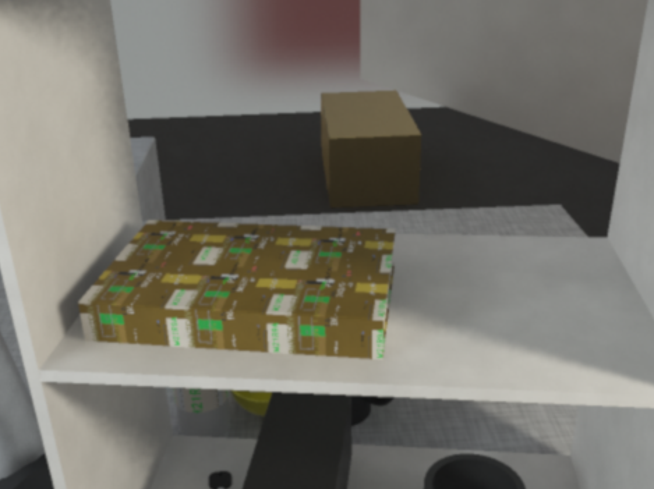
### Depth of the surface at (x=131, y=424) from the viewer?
27 inches.

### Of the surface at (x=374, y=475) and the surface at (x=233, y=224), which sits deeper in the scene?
The surface at (x=374, y=475).

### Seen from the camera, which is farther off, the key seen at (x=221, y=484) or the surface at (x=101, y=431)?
The key seen at (x=221, y=484).

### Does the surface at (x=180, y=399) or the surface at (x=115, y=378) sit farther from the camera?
The surface at (x=180, y=399).

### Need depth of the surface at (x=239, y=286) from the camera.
21 inches.

